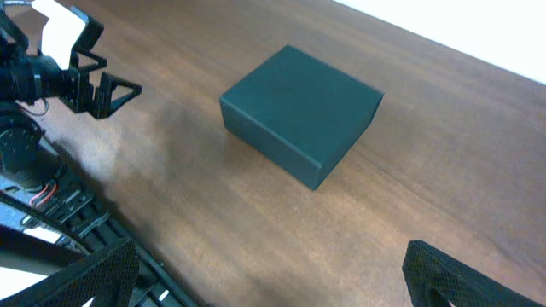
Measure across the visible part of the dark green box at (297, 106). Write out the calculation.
True size ≈ 19.3 cm
Endpoints: (264, 154), (327, 65)
Size in pixels = √((327 − 264)² + (154 − 65)²) = 109 px
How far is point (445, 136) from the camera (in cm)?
50.8
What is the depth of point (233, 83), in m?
0.588
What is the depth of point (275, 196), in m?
0.448
